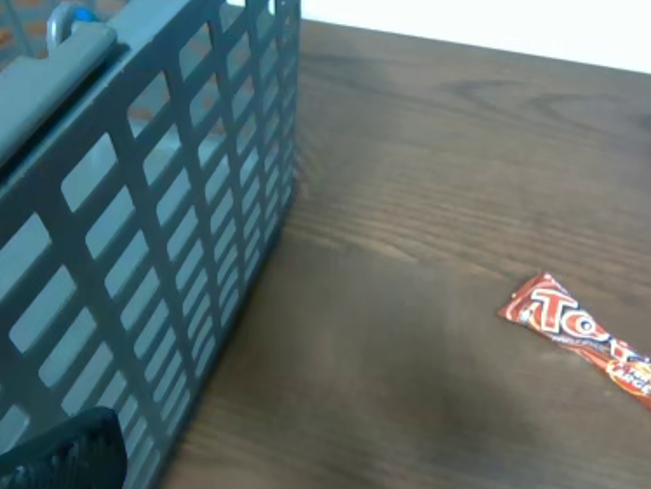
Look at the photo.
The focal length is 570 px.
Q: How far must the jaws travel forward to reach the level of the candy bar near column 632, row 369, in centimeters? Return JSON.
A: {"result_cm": 24.6}
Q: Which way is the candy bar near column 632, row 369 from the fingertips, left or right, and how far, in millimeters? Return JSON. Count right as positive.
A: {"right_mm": 172}
